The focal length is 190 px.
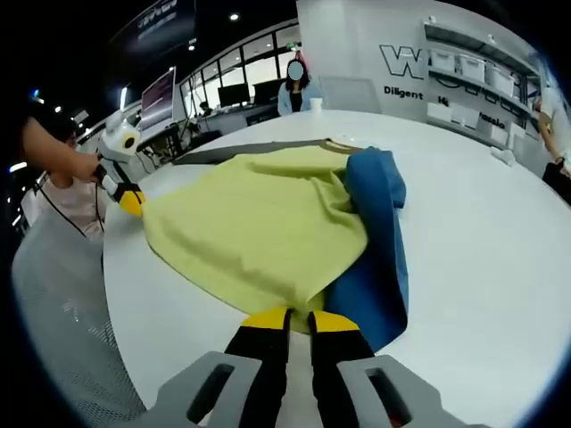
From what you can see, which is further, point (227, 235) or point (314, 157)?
point (314, 157)

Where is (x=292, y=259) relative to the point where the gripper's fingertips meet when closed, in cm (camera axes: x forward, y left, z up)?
(1.7, 1.4, 2.6)

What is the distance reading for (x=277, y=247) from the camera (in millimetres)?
160

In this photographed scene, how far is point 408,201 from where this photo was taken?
0.700ft

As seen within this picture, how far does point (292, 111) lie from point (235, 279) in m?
2.095

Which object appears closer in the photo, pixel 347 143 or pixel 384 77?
pixel 347 143

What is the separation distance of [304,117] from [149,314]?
2.881ft

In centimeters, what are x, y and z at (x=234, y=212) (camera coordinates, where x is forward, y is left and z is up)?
(21.9, 7.5, 1.2)

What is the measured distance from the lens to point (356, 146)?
1.246 ft

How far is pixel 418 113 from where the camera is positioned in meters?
1.732

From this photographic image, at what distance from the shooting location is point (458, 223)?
17.0cm

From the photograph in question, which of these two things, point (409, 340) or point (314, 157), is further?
point (314, 157)

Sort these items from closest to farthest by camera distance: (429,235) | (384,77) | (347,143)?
(429,235) → (347,143) → (384,77)

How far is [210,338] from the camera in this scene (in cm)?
11.2

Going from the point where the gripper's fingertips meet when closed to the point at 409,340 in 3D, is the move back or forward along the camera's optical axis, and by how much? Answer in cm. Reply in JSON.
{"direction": "back", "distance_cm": 3.3}

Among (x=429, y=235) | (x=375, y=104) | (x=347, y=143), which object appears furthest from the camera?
(x=375, y=104)

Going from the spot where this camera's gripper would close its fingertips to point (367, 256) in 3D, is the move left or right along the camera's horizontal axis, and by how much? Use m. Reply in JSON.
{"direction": "right", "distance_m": 0.045}

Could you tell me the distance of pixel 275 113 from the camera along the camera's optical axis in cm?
212.7

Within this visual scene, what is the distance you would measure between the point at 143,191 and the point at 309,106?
1.859 m

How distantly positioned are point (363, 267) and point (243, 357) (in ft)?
0.351

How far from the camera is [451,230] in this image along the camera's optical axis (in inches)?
6.47

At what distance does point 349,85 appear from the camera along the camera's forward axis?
102.9 cm

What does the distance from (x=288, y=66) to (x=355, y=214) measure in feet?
6.771

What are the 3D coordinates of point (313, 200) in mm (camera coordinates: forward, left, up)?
(222, -21, 27)

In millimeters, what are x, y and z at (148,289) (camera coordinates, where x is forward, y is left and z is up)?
(146, 158, -71)

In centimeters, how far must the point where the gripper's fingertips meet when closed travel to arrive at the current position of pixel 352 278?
3.3

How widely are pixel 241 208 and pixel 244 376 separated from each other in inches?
7.79
